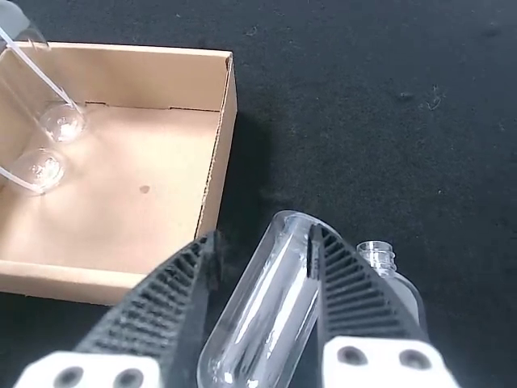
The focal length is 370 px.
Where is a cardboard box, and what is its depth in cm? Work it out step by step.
Position in the image: (139, 193)
Opposite edges: (101, 303), (129, 46)
Apparent size = sqrt((129 - 101)^2 + (303 - 46)^2) = 259 px
Real size: about 15.1 cm
Distance = focal length * real size / apparent size = 370 * 15.1 / 259 = 21.6 cm
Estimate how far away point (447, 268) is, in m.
0.21
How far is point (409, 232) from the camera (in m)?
0.22
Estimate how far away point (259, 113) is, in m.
0.27
